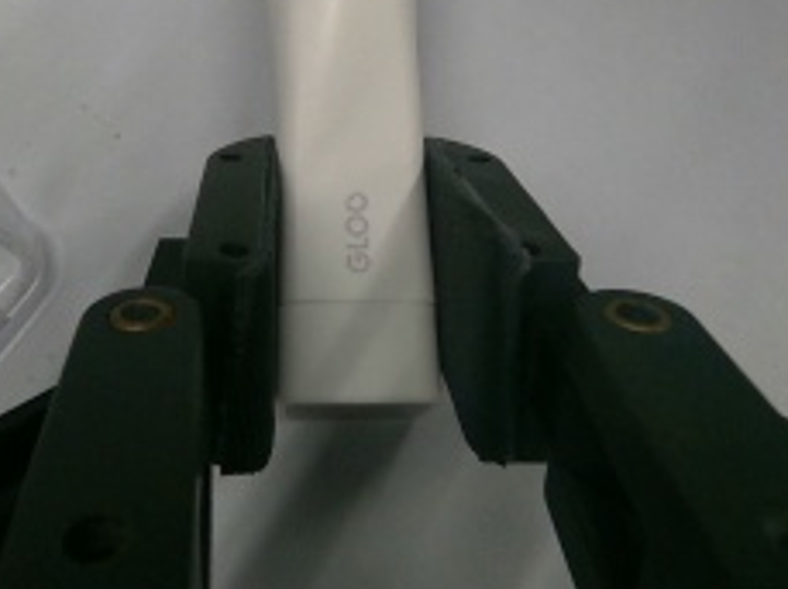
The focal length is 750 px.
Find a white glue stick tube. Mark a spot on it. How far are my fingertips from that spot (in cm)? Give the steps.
Where the fingertips would meet: pixel (366, 210), depth: about 11.2 cm
White glue stick tube: pixel (352, 129), depth: about 8.9 cm
Ahead = object depth - fingertip depth = 8.9 - 11.2 = -2.3 cm
Right of the fingertips: about -0.4 cm
Down from the fingertips: about -1.0 cm
Straight-line distance = sqrt(ahead^2 + right^2 + down^2) = sqrt((-2.3)^2 + (-0.4)^2 + (-1.0)^2) = 2.5 cm
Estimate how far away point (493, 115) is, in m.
0.125
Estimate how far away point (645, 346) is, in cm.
6.1
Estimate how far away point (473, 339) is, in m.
0.079
